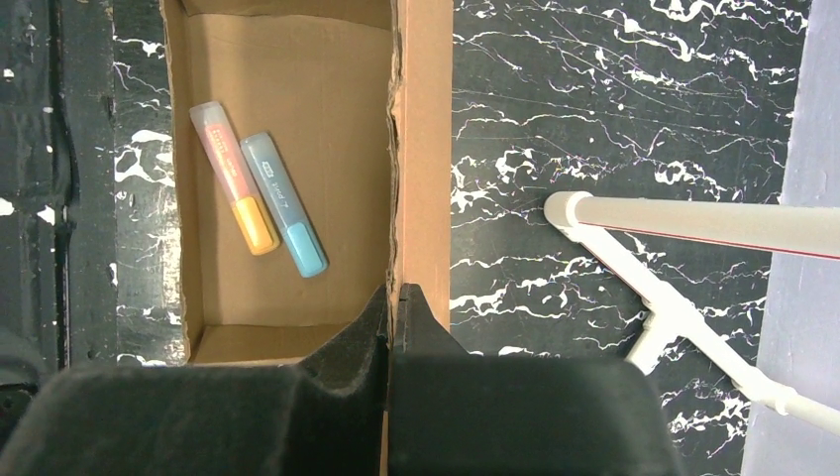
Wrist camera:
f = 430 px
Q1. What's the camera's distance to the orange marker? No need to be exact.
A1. 0.32 m.

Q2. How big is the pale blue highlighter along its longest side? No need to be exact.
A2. 0.12 m.

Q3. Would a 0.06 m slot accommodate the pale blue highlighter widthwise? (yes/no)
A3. Yes.

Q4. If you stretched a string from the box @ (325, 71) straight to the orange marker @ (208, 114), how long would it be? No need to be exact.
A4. 0.09 m.

